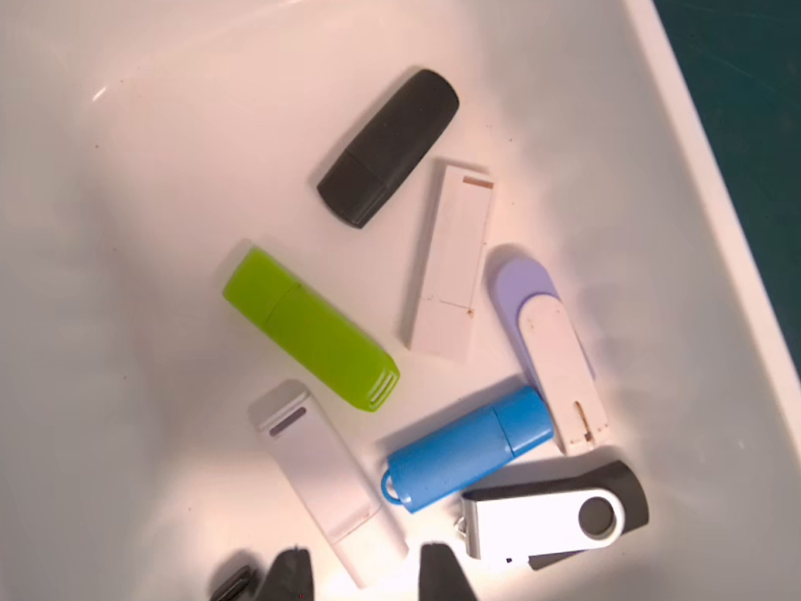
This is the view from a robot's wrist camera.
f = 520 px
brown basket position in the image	brown basket not found
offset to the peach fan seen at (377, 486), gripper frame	no peach fan in this image
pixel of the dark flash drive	(231, 593)
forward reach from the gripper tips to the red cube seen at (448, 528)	no red cube visible
